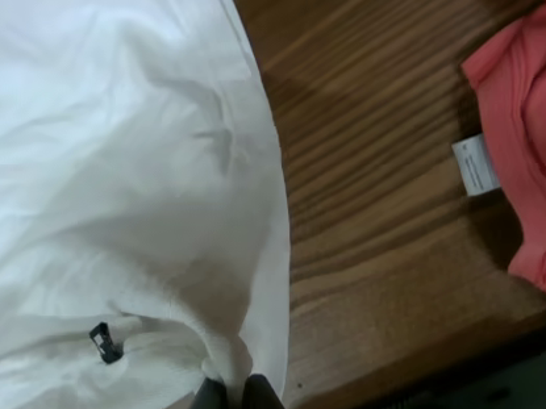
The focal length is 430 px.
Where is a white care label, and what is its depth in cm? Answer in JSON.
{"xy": [479, 176], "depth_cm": 24.1}
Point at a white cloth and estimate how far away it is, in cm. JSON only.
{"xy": [55, 191], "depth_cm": 28.2}
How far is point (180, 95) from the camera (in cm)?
25.3
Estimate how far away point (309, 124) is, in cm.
25.8
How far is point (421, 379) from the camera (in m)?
0.289
